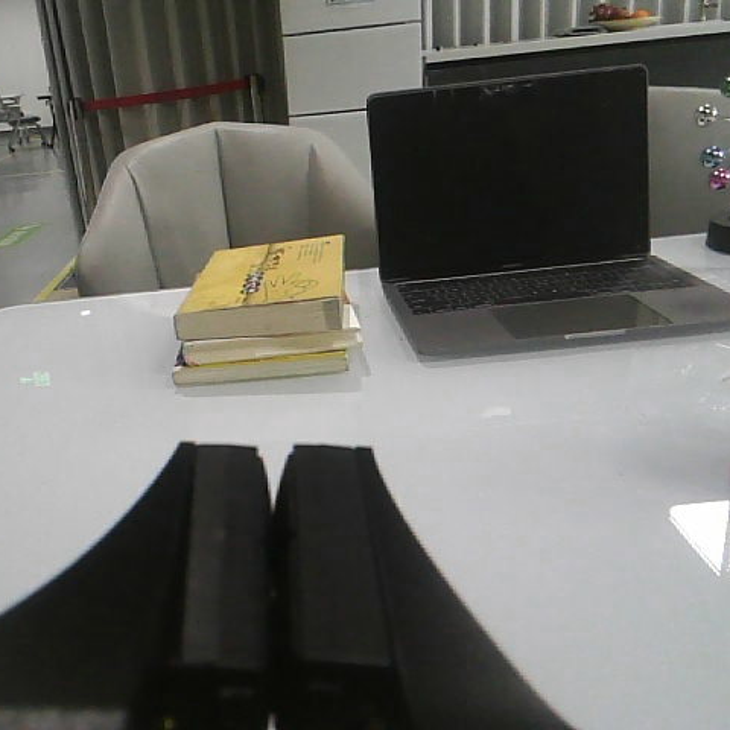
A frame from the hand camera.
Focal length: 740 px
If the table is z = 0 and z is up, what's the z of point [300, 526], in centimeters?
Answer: 20.8 cm
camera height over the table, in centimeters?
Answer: 26.3 cm
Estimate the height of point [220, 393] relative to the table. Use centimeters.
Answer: 0.0 cm
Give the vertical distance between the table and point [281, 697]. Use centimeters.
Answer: 20.6 cm
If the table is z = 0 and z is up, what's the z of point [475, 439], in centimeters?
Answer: 0.0 cm
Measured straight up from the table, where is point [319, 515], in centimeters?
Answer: 20.8 cm
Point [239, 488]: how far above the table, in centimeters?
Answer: 20.8 cm
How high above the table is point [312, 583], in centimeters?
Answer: 20.9 cm
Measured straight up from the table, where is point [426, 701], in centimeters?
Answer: 20.9 cm
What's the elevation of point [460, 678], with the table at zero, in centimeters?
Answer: 20.8 cm
